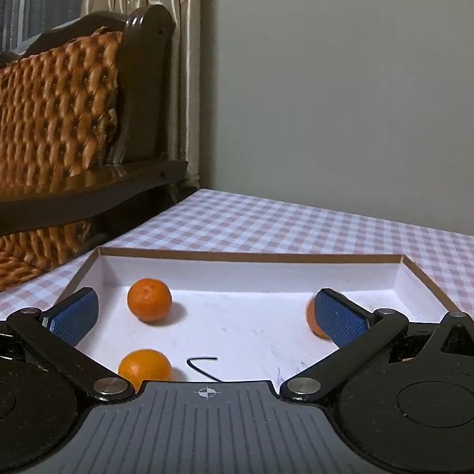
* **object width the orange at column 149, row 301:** 3.8 centimeters
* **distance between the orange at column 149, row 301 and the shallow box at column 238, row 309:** 8.4 centimeters
